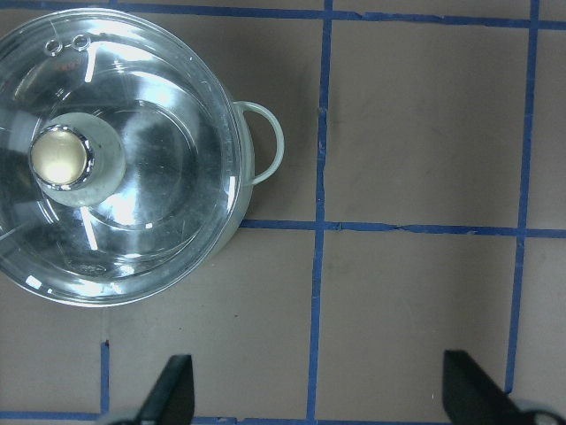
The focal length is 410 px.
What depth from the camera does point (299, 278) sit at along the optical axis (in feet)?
1.57

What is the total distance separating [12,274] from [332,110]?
35.1 centimetres

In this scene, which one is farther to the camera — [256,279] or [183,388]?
[256,279]

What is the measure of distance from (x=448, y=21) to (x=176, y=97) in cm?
31.7

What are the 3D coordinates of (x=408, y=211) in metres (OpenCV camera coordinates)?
(0.140, 0.001, 0.476)

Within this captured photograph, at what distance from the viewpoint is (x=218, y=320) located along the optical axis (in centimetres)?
48.0

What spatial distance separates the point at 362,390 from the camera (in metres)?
0.49

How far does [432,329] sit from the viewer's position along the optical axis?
0.48m

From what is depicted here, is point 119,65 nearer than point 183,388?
No

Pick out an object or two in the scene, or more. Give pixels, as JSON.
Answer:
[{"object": "lid", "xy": [132, 158]}]

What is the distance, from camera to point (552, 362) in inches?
19.28

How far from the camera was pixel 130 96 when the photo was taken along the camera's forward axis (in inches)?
16.21

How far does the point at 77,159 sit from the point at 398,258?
0.35 meters

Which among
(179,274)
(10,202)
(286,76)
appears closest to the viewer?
(179,274)

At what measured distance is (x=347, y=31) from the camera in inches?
18.23

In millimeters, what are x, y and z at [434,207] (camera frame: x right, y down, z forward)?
(170, -3, 476)

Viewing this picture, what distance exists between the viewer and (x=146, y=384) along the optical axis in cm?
48.4

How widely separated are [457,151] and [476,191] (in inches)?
2.02
